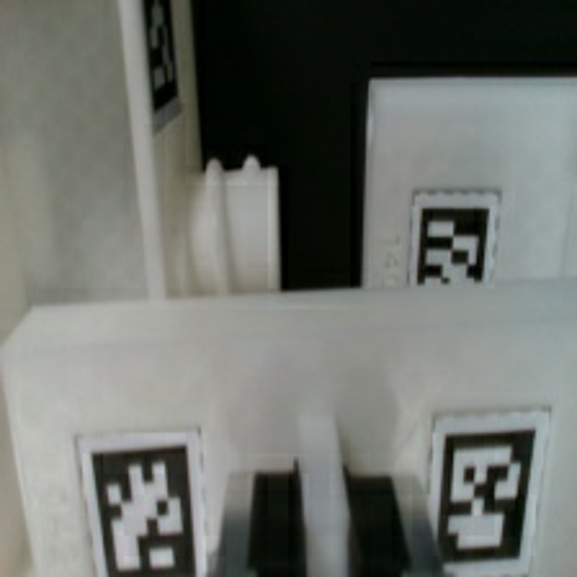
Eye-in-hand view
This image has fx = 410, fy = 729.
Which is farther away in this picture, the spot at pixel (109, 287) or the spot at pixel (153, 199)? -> the spot at pixel (109, 287)
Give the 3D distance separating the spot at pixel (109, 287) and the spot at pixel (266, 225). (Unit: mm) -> 71 mm
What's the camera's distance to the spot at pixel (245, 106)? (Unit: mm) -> 128 mm
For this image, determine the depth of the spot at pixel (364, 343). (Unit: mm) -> 71 mm
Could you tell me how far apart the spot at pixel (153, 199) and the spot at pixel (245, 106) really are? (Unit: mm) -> 48 mm
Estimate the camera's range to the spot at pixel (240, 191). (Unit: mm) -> 96 mm
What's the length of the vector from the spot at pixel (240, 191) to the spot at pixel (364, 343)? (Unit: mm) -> 40 mm
